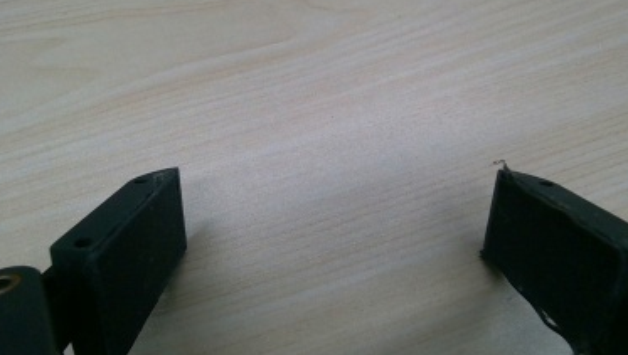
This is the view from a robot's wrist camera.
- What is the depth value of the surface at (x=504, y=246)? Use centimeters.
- 8.6 cm.
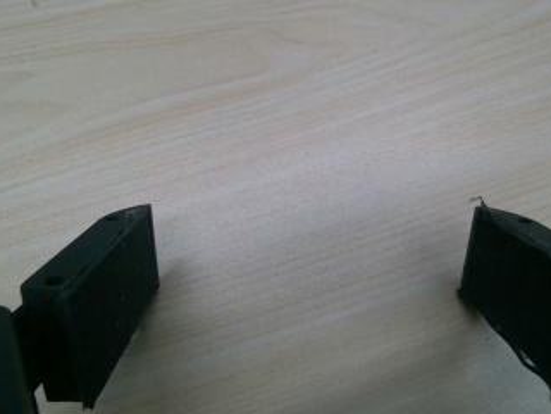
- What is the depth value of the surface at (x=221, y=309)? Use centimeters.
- 10.2 cm.
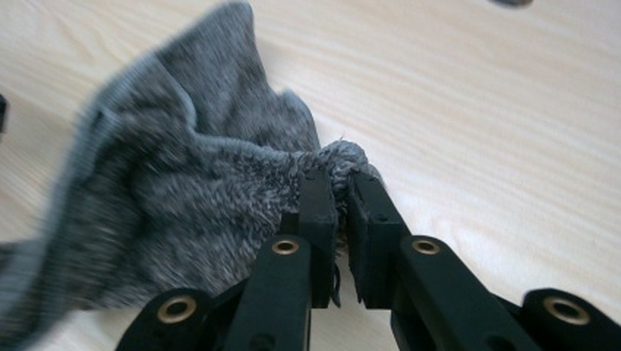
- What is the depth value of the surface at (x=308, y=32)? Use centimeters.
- 26.7 cm.
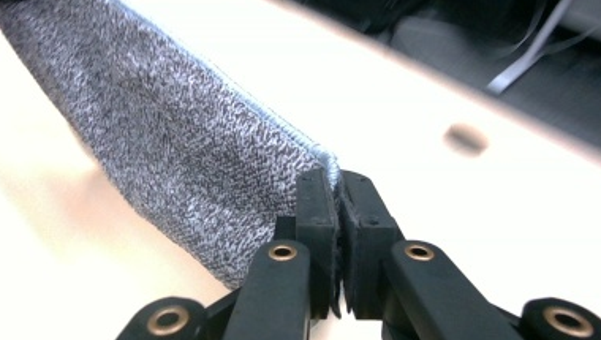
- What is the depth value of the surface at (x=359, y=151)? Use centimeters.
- 35.2 cm.
